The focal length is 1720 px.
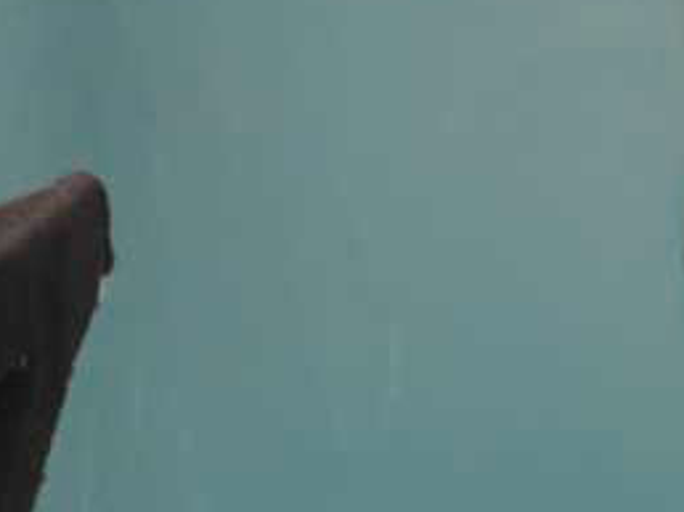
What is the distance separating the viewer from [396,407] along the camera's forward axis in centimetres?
34.6

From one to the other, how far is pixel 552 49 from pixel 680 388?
0.084 metres

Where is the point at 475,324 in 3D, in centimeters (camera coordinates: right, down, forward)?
(2.8, 1.4, 35.6)

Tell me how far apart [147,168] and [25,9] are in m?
0.049

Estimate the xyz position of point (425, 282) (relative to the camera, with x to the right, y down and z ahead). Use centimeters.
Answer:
(1.7, 0.5, 35.9)

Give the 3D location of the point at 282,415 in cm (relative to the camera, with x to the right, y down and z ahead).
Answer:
(-1.2, 3.1, 34.3)

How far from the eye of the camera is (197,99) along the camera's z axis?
14.72 inches

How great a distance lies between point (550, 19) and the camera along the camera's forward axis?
39.0cm

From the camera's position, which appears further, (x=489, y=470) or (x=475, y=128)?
(x=475, y=128)

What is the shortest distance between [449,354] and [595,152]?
0.059 m

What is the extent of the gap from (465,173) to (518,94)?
0.024 meters

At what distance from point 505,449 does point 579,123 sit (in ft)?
0.258

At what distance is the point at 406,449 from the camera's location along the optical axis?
34.2 centimetres

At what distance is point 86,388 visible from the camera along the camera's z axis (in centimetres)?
34.3

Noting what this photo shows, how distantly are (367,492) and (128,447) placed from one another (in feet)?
0.155

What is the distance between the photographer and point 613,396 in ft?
1.150

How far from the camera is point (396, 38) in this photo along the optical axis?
1.263ft

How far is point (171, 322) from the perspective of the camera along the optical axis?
0.350 m

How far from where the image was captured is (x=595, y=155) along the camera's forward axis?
37.6 cm

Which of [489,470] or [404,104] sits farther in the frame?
[404,104]
